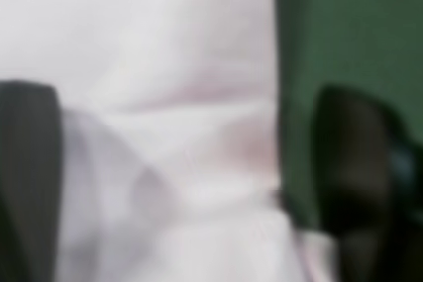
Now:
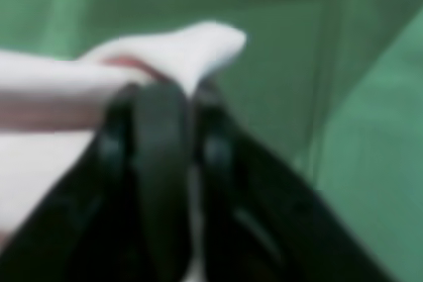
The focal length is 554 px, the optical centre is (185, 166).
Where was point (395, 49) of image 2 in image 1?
out of view
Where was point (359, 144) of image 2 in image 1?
out of view
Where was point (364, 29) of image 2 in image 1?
out of view
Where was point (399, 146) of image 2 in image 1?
out of view
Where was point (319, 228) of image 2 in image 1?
on the gripper
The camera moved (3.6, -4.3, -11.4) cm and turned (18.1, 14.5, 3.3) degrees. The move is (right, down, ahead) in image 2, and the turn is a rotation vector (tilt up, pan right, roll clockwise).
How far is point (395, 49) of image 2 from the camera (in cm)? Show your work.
Match in image 1: out of view, so can't triangulate
Estimated depth: about 29.7 cm
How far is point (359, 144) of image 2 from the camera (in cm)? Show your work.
Match in image 1: out of view, so can't triangulate
Estimated depth: about 27.8 cm
